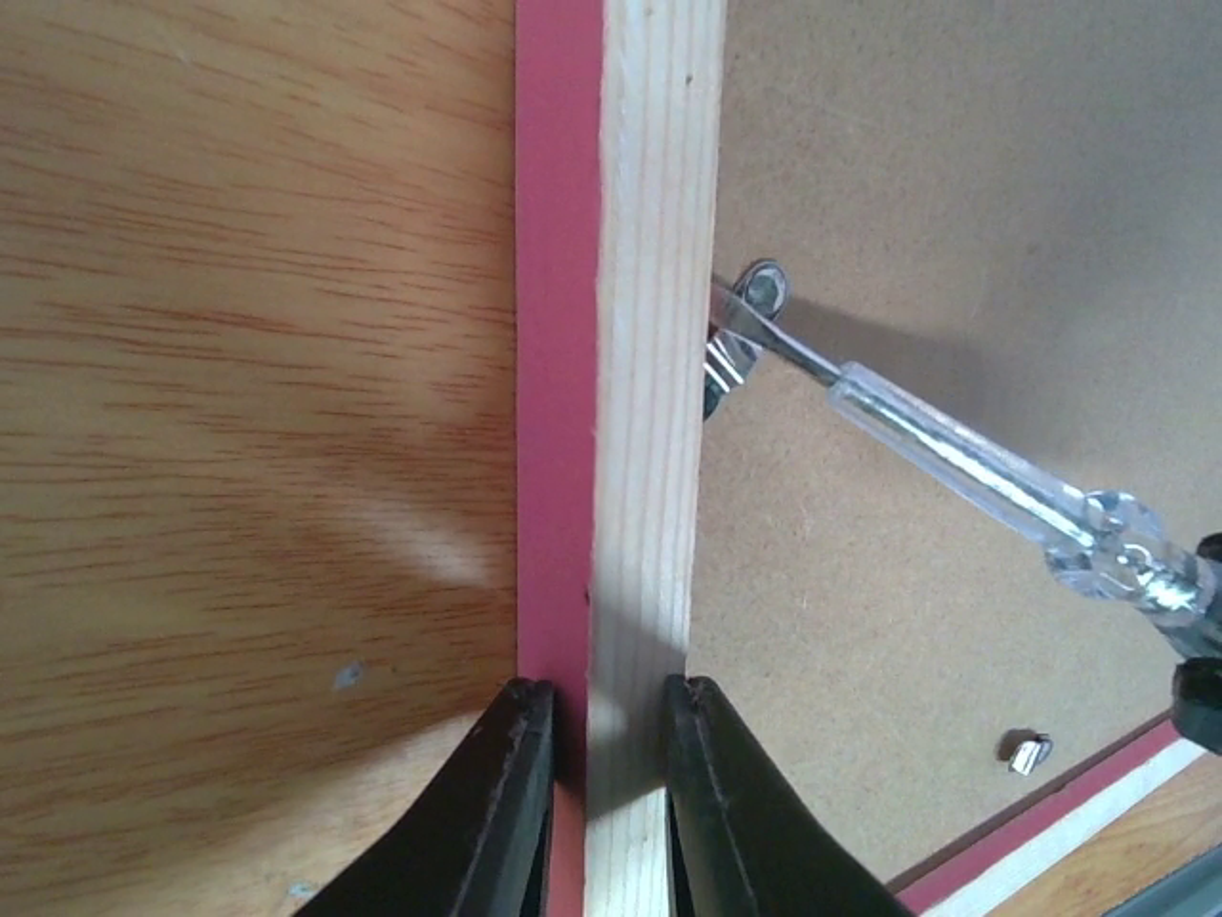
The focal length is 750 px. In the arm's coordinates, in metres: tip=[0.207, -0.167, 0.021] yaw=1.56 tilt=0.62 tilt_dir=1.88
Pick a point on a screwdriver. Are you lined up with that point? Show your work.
Screwdriver: pixel (1104, 545)
Going straight down, the gripper lands at: (609, 717)
Offset right in the picture ≈ 0.049 m
Offset up in the picture ≈ 0.024 m
Picture right, in the arm's axes = (cos(yaw), sin(yaw)) = (cos(1.56), sin(1.56)) = (0.011, 1.000)
Picture up, in the arm's axes = (-sin(yaw), cos(yaw)) = (-1.000, 0.011)
Move = offset right × picture right + offset up × picture up = 0.049 × (0.011, 1.000) + 0.024 × (-1.000, 0.011) = (-0.023, 0.049) m
Target = tip + move = (0.207, -0.167) + (-0.023, 0.049) = (0.184, -0.118) m
Length of the move = √((-0.023)² + 0.049²) = 0.054 m
Lined up (within 0.02 m)? 0.054 ≥ 0.02, so no
